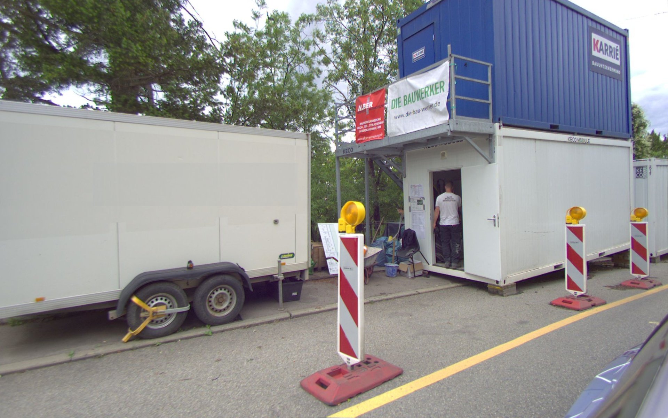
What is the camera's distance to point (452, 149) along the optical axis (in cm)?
700

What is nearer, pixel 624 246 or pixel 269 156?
pixel 269 156

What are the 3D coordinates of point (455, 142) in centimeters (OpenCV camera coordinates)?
(252, -120, 693)

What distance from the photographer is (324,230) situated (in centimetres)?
781

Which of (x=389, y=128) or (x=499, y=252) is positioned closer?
(x=499, y=252)

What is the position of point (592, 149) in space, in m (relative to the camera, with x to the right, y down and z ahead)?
(6.05, -1.23, 7.94)

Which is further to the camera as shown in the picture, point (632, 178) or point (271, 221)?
point (632, 178)

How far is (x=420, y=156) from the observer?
7.75 m

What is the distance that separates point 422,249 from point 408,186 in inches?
57.1

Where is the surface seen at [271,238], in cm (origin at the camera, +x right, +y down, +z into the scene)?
(-85, 48, 505)

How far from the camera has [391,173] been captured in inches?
373

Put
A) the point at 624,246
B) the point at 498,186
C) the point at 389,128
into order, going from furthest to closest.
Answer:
the point at 624,246
the point at 389,128
the point at 498,186

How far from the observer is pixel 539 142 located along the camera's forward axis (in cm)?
677

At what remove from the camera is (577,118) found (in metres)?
7.44

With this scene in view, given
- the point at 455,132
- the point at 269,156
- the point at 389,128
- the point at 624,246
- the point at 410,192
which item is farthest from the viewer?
the point at 624,246

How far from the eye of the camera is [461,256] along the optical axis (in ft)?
23.4

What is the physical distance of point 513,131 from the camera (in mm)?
6320

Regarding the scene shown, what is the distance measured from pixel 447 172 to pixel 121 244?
24.1ft

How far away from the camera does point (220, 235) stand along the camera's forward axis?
4.60 metres

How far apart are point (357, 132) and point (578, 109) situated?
487 cm

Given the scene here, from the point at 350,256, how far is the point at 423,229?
2042 millimetres

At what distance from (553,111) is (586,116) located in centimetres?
135

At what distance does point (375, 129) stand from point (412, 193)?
1.75 metres
